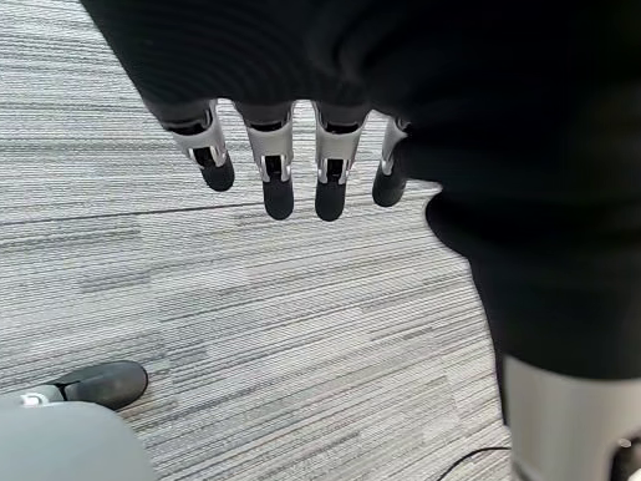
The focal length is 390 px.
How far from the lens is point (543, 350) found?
0.226 feet

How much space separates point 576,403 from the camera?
6.9 cm

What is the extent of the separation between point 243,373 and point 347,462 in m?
0.232

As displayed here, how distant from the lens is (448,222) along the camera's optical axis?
2.77 inches

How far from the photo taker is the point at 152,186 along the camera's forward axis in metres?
0.574

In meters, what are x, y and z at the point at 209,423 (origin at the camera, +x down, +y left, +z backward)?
(0.258, 0.157, -0.535)

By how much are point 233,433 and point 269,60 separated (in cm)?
57.5

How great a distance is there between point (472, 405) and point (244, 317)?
1.650ft

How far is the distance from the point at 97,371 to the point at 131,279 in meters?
0.126

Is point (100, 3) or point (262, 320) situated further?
point (262, 320)

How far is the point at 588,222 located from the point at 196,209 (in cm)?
58.4

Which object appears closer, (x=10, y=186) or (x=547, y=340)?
(x=547, y=340)

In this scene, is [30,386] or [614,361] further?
[30,386]

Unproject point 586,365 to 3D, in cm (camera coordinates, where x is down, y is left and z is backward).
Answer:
(2.1, -4.4, -6.5)

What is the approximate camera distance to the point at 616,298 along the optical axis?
59mm

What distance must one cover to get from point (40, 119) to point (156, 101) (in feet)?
1.875

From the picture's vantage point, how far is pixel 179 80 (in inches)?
3.33

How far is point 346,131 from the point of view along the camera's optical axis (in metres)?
0.137

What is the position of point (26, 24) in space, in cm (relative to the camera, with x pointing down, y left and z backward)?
(-29.7, 40.5, -54.4)

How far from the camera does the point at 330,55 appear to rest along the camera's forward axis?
6.9cm

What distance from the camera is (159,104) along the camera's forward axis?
0.095m
